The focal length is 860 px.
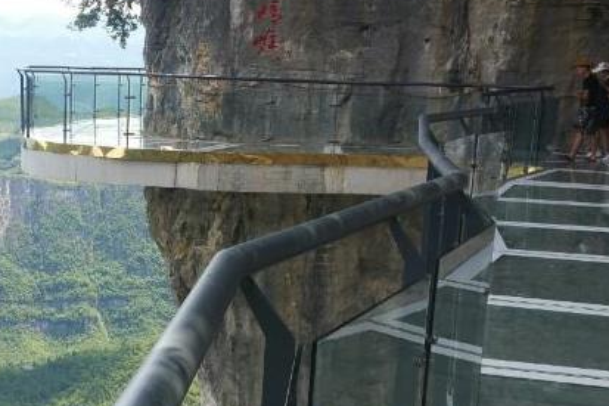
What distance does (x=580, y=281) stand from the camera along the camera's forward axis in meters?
5.00

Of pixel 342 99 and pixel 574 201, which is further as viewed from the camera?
pixel 342 99

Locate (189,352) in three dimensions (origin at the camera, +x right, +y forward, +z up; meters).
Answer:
(-0.14, 1.05, -0.18)

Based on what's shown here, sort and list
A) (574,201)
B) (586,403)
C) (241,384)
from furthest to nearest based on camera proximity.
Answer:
1. (574,201)
2. (586,403)
3. (241,384)

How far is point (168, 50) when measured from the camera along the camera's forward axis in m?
18.8

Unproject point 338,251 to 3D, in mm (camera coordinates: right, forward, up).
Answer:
(72, 1819, -103)

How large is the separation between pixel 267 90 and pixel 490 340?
28.0 ft

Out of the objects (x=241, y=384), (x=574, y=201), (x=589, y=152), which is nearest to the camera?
(x=241, y=384)

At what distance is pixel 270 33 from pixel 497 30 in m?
4.03

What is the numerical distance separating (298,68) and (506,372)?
12.1 m

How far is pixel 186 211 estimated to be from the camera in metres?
14.6

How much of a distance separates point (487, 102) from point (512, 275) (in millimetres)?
4189

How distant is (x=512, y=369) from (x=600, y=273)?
1.86 meters

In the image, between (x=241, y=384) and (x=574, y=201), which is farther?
(x=574, y=201)

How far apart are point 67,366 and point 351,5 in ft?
171

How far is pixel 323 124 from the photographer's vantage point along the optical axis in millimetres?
11796

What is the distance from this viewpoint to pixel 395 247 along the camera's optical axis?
2.33 meters

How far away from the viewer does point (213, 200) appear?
45.3 ft

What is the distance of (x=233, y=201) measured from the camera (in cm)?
1332

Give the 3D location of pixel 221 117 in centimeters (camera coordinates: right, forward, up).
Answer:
(-119, 1230, 123)

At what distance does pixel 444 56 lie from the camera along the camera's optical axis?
14524 millimetres

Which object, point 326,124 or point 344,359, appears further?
point 326,124

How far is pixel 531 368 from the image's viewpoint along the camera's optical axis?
3.60 m
